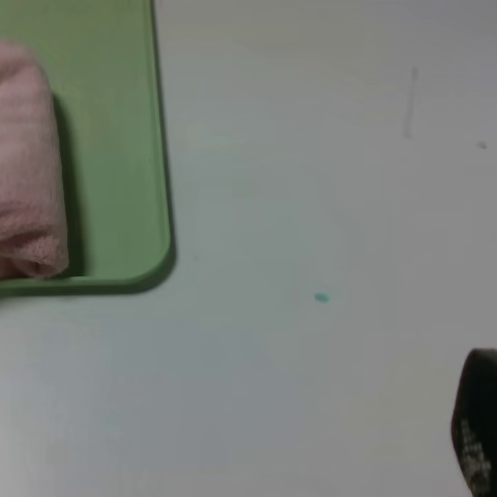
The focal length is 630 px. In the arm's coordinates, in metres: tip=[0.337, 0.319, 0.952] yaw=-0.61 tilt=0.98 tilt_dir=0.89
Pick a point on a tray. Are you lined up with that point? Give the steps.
Tray: pixel (114, 135)
Where the gripper would land if lowered vertically: below the picture
Offset right in the picture ≈ -0.021 m
Offset up in the picture ≈ 0.294 m
Picture right, in the arm's axes = (cos(yaw), sin(yaw)) = (cos(-0.61), sin(-0.61)) = (0.820, -0.573)
Picture up, in the arm's axes = (-sin(yaw), cos(yaw)) = (0.573, 0.820)
Move = offset right × picture right + offset up × picture up = -0.021 × (0.820, -0.573) + 0.294 × (0.573, 0.820) = (0.151, 0.253) m
Target = tip + move = (0.337, 0.319) + (0.151, 0.253) = (0.488, 0.572) m
Distance to move = √(0.151² + 0.253²) = 0.295 m
Lined up (within 0.02 m)? 0.295 ≥ 0.02, so no
